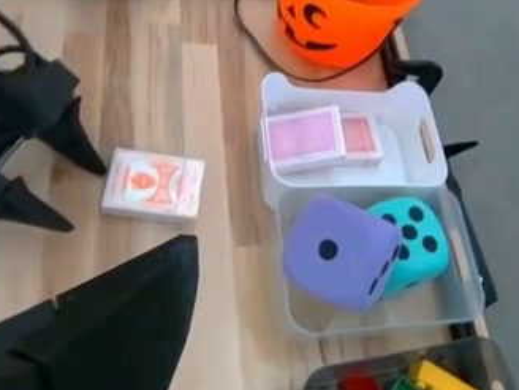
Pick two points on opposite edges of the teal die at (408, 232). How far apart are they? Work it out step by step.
True size ~ 8.6 cm
Edge pixels: (403, 196), (417, 282)
Apparent size = sqrt((417 - 403)**2 + (282 - 196)**2) = 87 px
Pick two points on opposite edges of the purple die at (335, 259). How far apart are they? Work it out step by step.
True size ~ 7.8 cm
Edge pixels: (320, 297), (358, 208)
Apparent size = sqrt((358 - 320)**2 + (297 - 208)**2) = 97 px
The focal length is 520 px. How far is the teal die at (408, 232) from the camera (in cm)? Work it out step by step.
Depth = focal length * true size / apparent size = 520 * 8.6 / 87 = 51.4 cm
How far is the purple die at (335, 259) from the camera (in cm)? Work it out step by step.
Depth = focal length * true size / apparent size = 520 * 7.8 / 97 = 41.8 cm
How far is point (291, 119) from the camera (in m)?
0.58
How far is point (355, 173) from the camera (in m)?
0.60
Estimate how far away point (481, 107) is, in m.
2.03
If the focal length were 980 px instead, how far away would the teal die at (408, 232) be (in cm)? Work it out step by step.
Depth = focal length * true size / apparent size = 980 * 8.6 / 87 = 96.9 cm
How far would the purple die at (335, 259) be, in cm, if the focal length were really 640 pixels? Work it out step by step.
Depth = focal length * true size / apparent size = 640 * 7.8 / 97 = 51.5 cm
